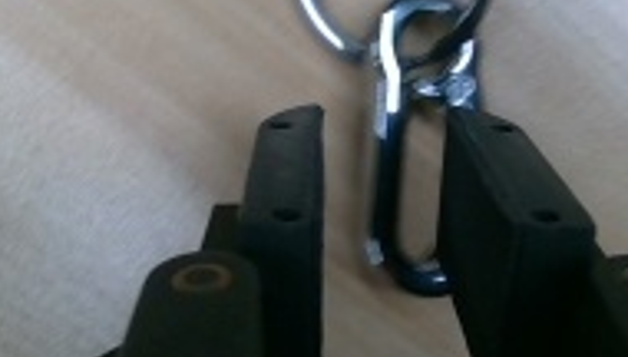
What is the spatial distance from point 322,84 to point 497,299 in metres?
0.051

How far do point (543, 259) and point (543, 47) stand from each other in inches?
2.16

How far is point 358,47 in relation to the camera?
0.112 meters

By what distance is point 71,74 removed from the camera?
11.4cm

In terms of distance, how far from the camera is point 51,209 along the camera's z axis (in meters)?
0.117

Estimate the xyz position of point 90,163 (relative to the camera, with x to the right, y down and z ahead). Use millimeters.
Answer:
(-36, -3, 116)

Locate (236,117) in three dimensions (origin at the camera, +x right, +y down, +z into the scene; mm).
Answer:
(-13, -10, 116)

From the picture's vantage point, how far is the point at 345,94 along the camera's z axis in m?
0.107

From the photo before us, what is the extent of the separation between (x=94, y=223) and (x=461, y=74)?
6.3 centimetres

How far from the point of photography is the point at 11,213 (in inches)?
4.59

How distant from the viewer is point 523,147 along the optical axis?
0.087 m

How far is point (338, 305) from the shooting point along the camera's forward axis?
4.81 inches

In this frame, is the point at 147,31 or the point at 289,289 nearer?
the point at 289,289

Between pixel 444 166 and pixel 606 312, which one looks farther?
pixel 444 166

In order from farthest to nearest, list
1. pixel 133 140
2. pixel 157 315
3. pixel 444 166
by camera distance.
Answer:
1. pixel 133 140
2. pixel 444 166
3. pixel 157 315

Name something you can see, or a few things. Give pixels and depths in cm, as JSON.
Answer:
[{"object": "silver carabiner", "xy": [391, 180], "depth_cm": 9.7}]

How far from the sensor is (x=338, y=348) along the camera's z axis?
0.405ft

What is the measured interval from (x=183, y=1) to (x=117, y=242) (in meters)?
0.041
